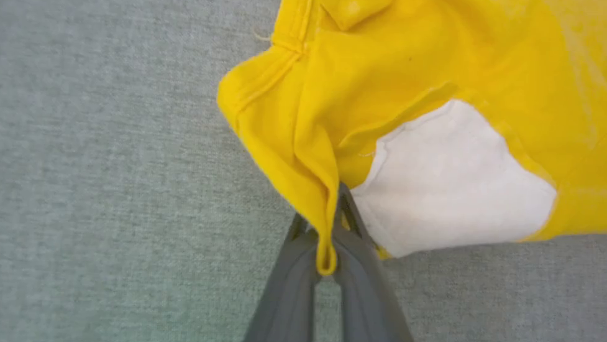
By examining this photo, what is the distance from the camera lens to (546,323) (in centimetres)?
10.6

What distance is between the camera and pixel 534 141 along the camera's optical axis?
114mm

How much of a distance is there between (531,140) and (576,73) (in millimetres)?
43

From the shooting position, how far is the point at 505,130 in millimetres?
113

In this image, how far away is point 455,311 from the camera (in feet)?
0.335

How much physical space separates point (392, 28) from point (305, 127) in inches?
2.17

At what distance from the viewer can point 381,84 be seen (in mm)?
106

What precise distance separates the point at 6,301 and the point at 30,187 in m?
0.032

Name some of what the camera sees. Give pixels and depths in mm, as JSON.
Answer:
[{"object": "garment", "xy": [471, 87], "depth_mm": 117}]

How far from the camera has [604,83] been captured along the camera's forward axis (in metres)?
0.125

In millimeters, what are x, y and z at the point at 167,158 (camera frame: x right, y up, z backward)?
(-43, 4, -102)

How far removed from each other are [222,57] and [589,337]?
174 mm

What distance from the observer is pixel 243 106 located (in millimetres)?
98

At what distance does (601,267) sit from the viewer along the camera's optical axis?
112mm

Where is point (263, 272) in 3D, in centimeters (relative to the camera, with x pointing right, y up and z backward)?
(-1.2, -3.2, -9.9)
